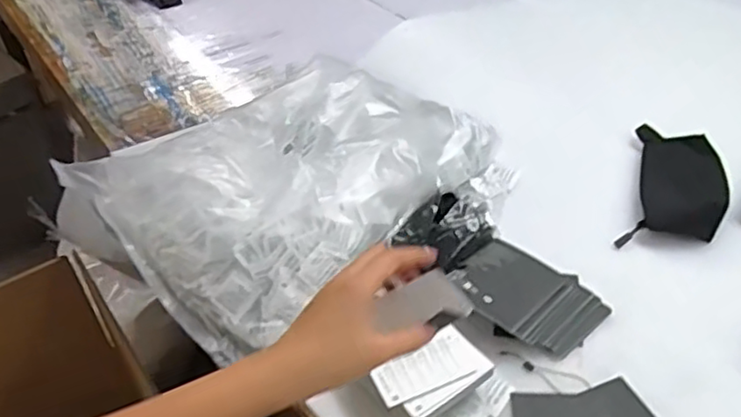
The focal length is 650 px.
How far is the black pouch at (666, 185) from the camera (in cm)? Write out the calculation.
Opposite edges: (704, 134), (616, 248)
Physical span ≈ 17.9 cm
Span in the image = √((704 - 616)² + (248 - 134)²) = 144 px
Depth = focal length · physical span / span in the image = 650 · 17.9 / 144 = 80.8 cm
